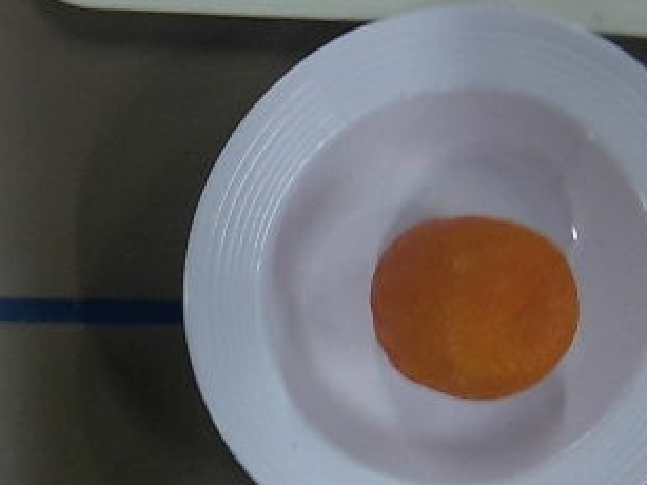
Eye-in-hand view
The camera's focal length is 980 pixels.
**how wide is the orange, more than 12cm? Answer yes or no.**
no

**Estimate the distance that separates the round plate at pixel column 443, row 110 and the orange at pixel column 473, row 289.**
8.3cm

